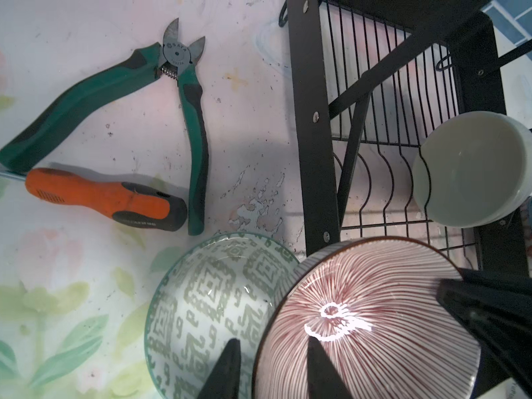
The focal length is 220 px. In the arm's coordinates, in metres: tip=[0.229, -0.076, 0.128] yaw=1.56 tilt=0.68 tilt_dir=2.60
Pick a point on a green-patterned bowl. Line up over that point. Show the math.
Green-patterned bowl: pixel (218, 294)
Where the gripper would land: (268, 346)
Gap right in the image ~ 0.000 m
Gap up in the image ~ 0.000 m
Image right, in the arm's axes = (cos(yaw), sin(yaw)) = (cos(1.56), sin(1.56)) = (0.011, 1.000)
Image up, in the arm's axes = (-sin(yaw), cos(yaw)) = (-1.000, 0.011)
Move = gap right * image right + gap up * image up = 0.000 * (0.011, 1.000) + 0.000 * (-1.000, 0.011) = (0.000, 0.000) m
Goal = tip + move = (0.229, -0.076) + (0.000, 0.000) = (0.229, -0.076) m
Distance to move = sqrt(0.000**2 + 0.000**2) = 0.000 m
Already lined up (within 0.02 m)? 0.000 < 0.02, so yes
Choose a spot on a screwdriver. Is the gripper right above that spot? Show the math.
Screwdriver: pixel (134, 204)
Where the gripper would land: (268, 346)
Gap right in the image ~ -0.066 m
Gap up in the image ~ 0.067 m
Image right, in the arm's axes = (cos(yaw), sin(yaw)) = (cos(1.56), sin(1.56)) = (0.011, 1.000)
Image up, in the arm's axes = (-sin(yaw), cos(yaw)) = (-1.000, 0.011)
Move = gap right * image right + gap up * image up = -0.066 * (0.011, 1.000) + 0.067 * (-1.000, 0.011) = (-0.068, -0.065) m
Goal = tip + move = (0.229, -0.076) + (-0.068, -0.065) = (0.161, -0.141) m
Distance to move = sqrt((-0.068)**2 + (-0.065)**2) = 0.094 m
Lined up (within 0.02 m)? 0.094 >= 0.02, so no
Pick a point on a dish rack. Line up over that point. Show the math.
Dish rack: pixel (396, 65)
Where the gripper would land: (268, 346)
Gap right in the image ~ 0.072 m
Gap up in the image ~ 0.134 m
Image right, in the arm's axes = (cos(yaw), sin(yaw)) = (cos(1.56), sin(1.56)) = (0.011, 1.000)
Image up, in the arm's axes = (-sin(yaw), cos(yaw)) = (-1.000, 0.011)
Move = gap right * image right + gap up * image up = 0.072 * (0.011, 1.000) + 0.134 * (-1.000, 0.011) = (-0.133, 0.073) m
Goal = tip + move = (0.229, -0.076) + (-0.133, 0.073) = (0.096, -0.003) m
Distance to move = sqrt((-0.133)**2 + 0.073**2) = 0.152 m
Already lined up (within 0.02 m)? 0.152 >= 0.02, so no
